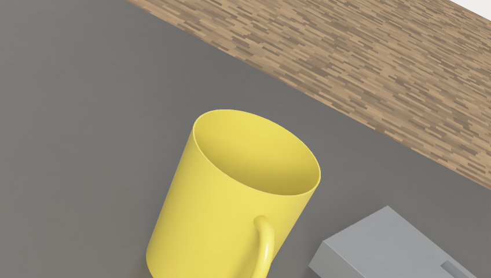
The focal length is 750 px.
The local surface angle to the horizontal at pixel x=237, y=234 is 88°.
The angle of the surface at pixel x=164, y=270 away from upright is 2°.
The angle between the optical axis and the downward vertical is 60°.
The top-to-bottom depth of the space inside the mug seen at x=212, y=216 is 11.6 cm.
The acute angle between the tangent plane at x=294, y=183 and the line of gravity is 2°.
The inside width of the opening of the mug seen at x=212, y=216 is 9.7 cm.
